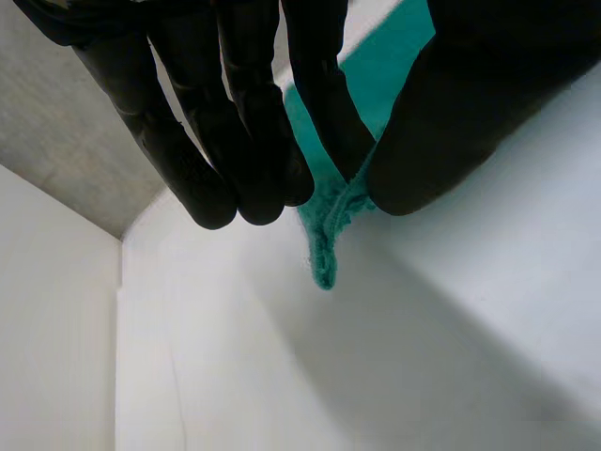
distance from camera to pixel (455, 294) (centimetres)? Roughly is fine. Roughly 19 cm
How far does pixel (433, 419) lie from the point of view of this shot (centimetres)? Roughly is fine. Roughly 17 cm
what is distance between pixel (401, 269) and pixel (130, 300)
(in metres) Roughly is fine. Roughly 0.34 m
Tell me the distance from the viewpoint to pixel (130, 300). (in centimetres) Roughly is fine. Roughly 44 cm
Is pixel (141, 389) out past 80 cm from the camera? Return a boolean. False
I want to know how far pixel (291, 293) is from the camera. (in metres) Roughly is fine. Roughly 0.27 m
